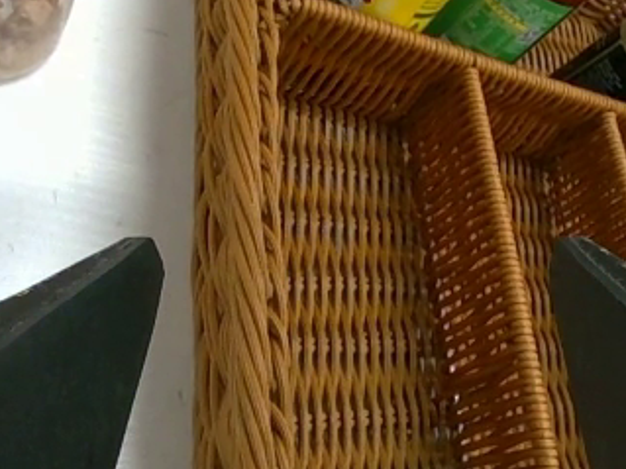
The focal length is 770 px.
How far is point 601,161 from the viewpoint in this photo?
34.6 centimetres

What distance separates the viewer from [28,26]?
0.253 metres

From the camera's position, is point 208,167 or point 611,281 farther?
point 208,167

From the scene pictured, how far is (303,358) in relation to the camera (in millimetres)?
278

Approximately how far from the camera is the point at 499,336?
27.2cm

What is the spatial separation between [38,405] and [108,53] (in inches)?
8.65

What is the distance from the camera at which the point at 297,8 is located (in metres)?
0.271

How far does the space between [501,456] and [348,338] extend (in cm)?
6.8

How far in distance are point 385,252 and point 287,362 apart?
10.6 cm

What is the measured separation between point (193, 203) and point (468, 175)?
107mm

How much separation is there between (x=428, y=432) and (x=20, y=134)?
0.181m

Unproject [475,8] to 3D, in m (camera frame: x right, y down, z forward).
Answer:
(0.070, -0.097, 0.318)

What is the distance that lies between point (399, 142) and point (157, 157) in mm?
110

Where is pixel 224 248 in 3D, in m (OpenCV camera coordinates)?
(-0.028, 0.004, 0.250)

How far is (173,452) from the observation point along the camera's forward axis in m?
0.254

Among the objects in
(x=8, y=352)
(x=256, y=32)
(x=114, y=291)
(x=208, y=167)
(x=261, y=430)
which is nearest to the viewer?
(x=8, y=352)

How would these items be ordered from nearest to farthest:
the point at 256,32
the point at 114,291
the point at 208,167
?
the point at 114,291, the point at 256,32, the point at 208,167

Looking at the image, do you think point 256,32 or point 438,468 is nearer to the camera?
point 256,32

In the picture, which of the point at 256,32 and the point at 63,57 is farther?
the point at 63,57

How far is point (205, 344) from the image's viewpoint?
0.849ft

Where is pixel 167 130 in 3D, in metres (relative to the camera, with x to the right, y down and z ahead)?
(-0.056, -0.041, 0.299)

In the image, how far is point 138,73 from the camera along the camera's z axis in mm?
302

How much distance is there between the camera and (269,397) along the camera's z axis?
0.210m
